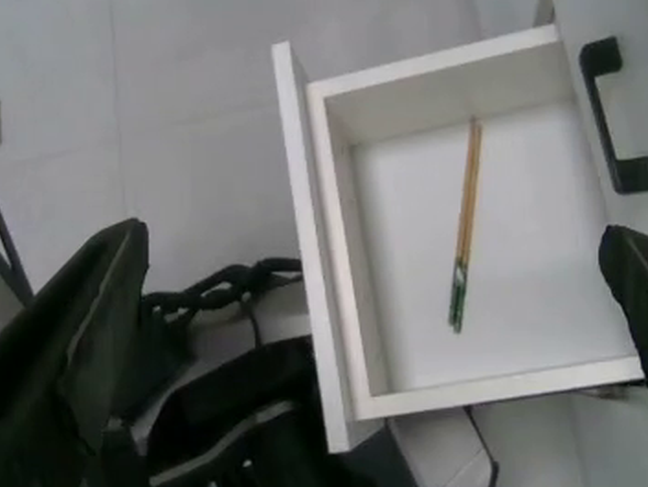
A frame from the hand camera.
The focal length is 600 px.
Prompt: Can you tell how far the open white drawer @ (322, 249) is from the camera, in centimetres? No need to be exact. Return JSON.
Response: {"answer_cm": 54}

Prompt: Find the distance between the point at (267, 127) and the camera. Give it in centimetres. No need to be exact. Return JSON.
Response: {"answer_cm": 119}

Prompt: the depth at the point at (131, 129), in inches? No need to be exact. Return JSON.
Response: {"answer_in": 51}

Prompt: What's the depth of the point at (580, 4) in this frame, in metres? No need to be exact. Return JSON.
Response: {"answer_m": 0.45}

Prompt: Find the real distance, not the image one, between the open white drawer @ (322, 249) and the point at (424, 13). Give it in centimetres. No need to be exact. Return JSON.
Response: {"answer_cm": 75}

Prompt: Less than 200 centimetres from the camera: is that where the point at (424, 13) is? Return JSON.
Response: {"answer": true}

